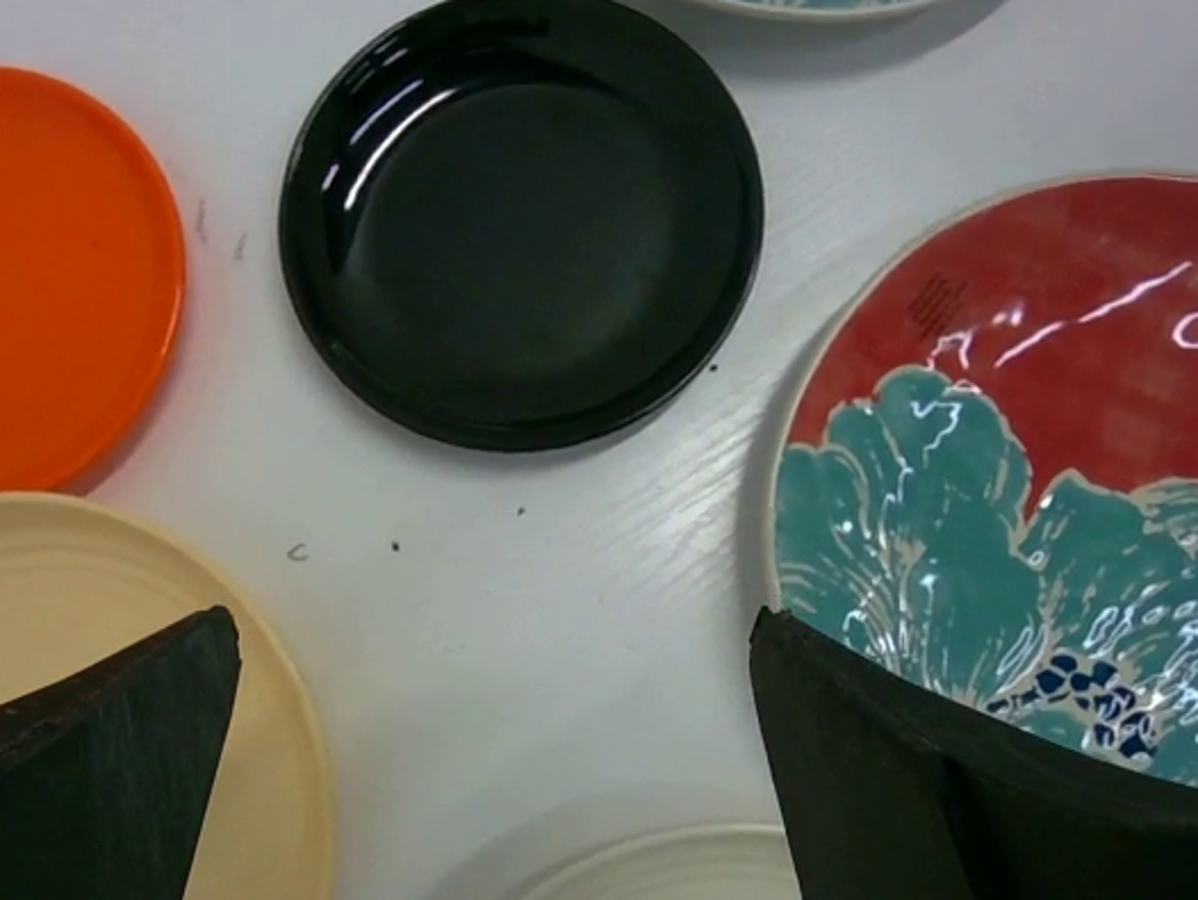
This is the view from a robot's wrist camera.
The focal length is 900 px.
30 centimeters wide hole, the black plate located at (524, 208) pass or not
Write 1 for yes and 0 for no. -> 1
